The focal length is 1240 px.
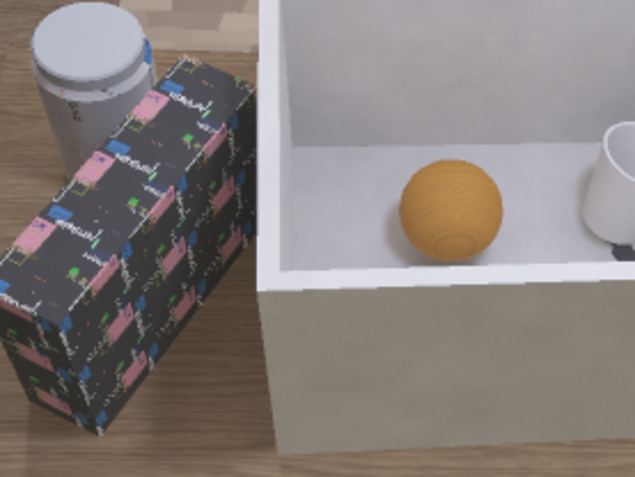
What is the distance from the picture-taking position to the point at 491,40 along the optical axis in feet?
3.199

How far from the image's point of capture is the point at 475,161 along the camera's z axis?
1.068 metres

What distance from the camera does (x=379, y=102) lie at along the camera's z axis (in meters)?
1.034

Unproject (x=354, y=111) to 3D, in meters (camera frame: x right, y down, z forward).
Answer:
(0.031, -0.105, 1.043)

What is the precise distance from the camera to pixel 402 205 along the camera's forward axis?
97.7 centimetres

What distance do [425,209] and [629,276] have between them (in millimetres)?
246

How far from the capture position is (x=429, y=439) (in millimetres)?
904

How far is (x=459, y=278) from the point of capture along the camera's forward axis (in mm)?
739

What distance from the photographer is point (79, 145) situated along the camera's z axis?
3.267 ft

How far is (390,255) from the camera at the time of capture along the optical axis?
3.324 ft

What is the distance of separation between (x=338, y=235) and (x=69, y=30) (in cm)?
25.5

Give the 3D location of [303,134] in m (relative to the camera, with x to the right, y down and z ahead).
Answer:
(-0.010, -0.088, 1.067)
